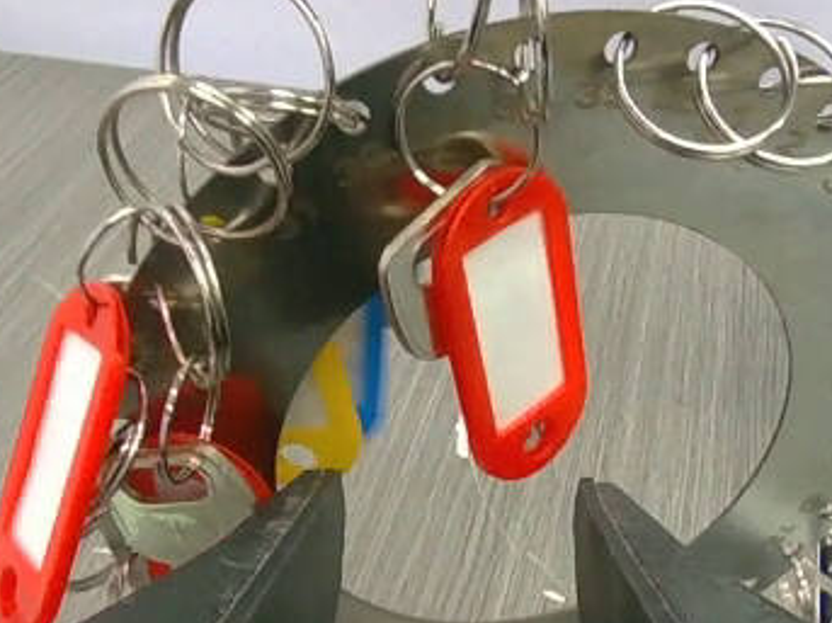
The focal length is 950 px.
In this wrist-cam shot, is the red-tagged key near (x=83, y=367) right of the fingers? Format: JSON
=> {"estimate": false}
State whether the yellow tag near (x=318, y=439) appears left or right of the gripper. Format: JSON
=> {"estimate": "left"}
